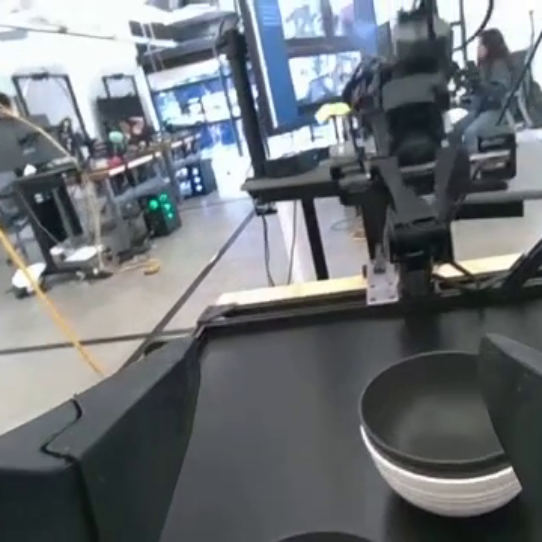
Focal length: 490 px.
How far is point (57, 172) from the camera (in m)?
3.959
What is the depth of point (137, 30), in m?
5.409
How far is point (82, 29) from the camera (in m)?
5.206
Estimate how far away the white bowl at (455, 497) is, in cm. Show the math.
Real size ~ 10.3 cm
Opposite edges: (374, 463), (510, 501)
Size in pixels = sqrt((510 - 374)**2 + (501 - 463)**2) = 141 px
Depth = focal length * real size / size in pixels = 490 * 10.3 / 141 = 35.8 cm
